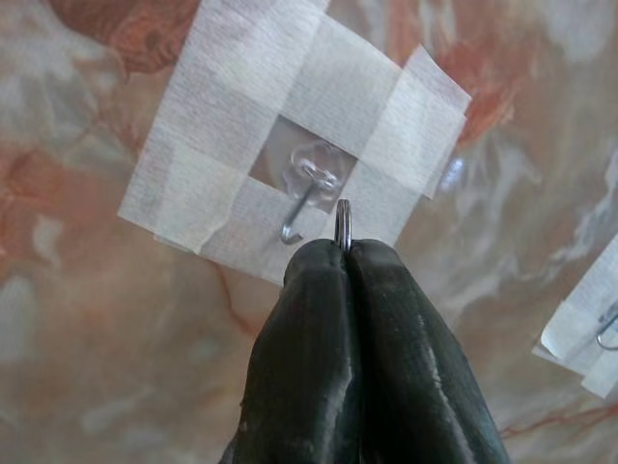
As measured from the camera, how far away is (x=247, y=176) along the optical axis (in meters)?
0.138

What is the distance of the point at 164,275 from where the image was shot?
144 millimetres

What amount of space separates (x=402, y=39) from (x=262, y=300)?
0.113 meters

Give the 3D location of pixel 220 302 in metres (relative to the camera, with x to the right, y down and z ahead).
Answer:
(-0.035, 0.029, 0.156)

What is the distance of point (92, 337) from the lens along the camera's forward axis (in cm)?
14.5

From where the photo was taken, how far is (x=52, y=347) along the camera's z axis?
14.2cm

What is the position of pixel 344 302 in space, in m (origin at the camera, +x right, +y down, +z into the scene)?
(0.006, 0.012, 0.066)

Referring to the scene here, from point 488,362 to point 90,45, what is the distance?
0.810 feet

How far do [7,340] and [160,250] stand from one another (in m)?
0.061

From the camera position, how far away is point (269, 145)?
0.447 ft

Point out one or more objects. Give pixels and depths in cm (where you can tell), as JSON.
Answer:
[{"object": "taped hook", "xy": [306, 198], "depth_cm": 14.9}, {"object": "key ring", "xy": [342, 223]}]

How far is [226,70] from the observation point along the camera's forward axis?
122 millimetres

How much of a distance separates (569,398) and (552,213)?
16.7 cm

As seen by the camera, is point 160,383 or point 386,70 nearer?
point 386,70

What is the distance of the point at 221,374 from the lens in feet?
0.566

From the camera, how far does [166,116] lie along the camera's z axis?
4.82 inches

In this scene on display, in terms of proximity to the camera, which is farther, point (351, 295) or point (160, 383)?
point (160, 383)
